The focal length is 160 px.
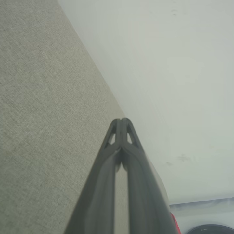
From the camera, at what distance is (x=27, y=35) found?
0.715ft

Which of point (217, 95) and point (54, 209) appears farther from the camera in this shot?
point (217, 95)

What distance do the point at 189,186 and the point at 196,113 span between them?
600 millimetres

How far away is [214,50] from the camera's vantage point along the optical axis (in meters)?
0.54

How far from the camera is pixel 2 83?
168 mm

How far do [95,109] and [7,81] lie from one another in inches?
6.36

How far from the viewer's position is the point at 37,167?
178mm

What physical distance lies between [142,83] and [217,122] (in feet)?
1.33

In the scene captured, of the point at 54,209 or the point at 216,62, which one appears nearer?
the point at 54,209

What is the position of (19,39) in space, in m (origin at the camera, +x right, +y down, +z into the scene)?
(-0.123, -0.098, 0.202)

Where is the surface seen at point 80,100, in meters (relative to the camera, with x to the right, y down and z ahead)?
(-0.062, -0.029, 0.280)

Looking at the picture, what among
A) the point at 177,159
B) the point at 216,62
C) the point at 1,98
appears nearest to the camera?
the point at 1,98

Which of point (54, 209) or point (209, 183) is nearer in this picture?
point (54, 209)

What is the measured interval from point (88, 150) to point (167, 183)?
3.177 ft

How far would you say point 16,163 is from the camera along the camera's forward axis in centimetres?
16.1

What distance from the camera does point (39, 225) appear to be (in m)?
0.17

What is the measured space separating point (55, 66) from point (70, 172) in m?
0.16

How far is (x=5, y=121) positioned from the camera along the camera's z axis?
0.530 feet

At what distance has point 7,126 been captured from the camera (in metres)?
0.16

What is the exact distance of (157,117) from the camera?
0.75m

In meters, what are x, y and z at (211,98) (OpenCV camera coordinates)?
(0.403, -0.080, 0.646)

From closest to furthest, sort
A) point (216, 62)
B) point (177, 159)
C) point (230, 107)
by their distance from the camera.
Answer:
point (216, 62) < point (230, 107) < point (177, 159)
